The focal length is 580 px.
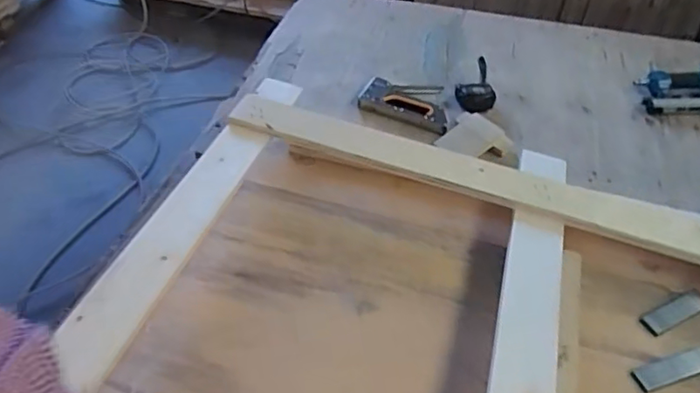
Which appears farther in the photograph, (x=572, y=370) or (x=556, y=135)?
(x=556, y=135)

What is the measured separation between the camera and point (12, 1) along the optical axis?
6.944 feet

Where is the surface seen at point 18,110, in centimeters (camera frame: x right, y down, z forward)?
(-114.4, -29.7, 199.5)

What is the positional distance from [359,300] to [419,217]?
168 millimetres

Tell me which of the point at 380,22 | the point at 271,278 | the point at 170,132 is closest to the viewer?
the point at 271,278

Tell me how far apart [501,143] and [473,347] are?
0.419m

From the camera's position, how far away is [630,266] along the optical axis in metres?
0.810

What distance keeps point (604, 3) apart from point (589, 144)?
1078 mm

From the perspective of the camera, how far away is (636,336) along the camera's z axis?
2.460 feet

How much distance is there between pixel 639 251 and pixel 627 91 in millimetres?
456

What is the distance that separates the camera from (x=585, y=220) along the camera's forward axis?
0.818m

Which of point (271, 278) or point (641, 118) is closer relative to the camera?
point (271, 278)

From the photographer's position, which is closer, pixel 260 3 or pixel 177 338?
pixel 177 338

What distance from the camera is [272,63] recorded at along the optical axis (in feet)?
3.939

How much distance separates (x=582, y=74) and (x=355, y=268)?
0.688 m

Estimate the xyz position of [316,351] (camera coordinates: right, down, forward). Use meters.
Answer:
(-0.041, 0.188, 0.707)

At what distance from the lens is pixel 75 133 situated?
195.9 centimetres

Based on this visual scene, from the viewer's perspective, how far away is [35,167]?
6.024 feet

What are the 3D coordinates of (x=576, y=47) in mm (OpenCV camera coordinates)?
(492, -323, 1272)

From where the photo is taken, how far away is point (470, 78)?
115.8 centimetres

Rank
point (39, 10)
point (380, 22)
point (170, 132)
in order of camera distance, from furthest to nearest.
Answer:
1. point (39, 10)
2. point (170, 132)
3. point (380, 22)

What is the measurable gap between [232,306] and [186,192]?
0.163 meters

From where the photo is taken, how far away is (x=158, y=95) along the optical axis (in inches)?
81.85
